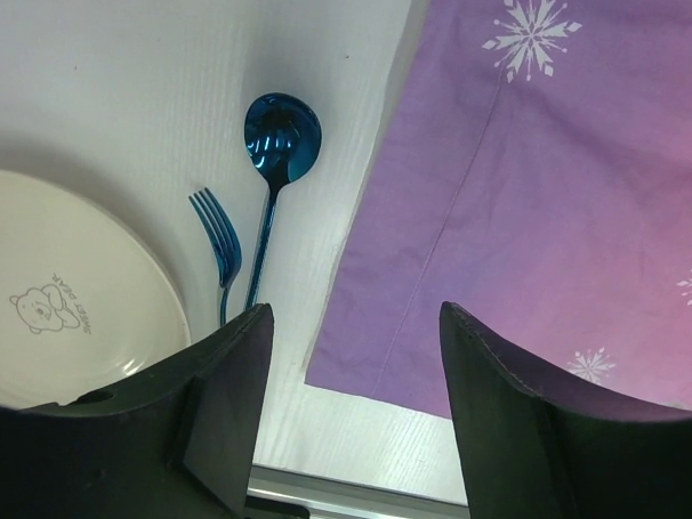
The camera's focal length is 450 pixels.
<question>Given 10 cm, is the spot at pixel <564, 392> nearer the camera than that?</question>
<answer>yes</answer>
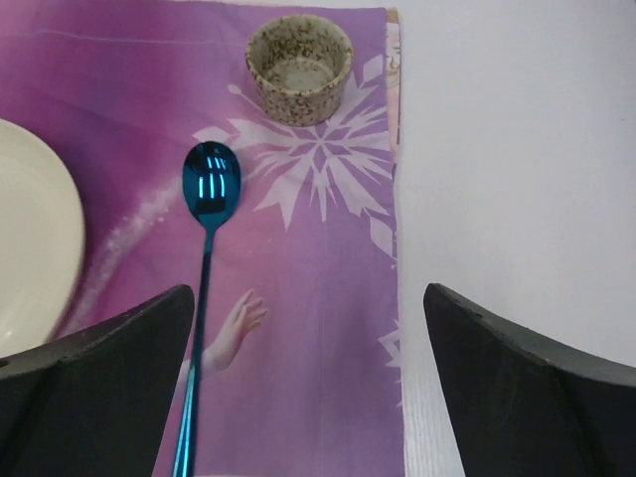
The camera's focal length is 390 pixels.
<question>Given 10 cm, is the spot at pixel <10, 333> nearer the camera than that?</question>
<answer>no</answer>
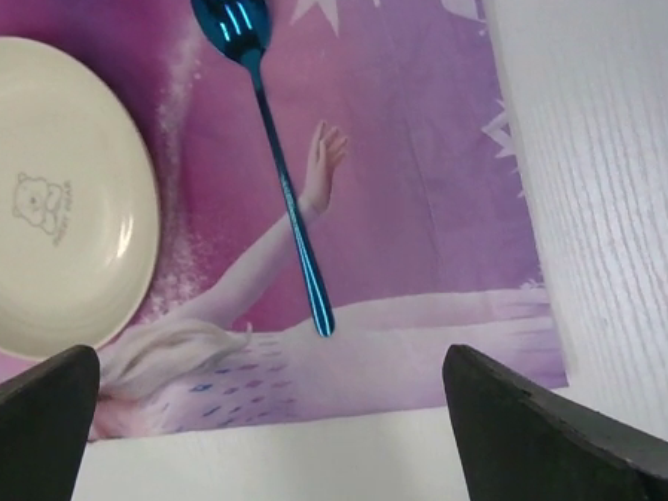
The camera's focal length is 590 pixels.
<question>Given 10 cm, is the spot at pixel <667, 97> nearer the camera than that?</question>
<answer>no</answer>
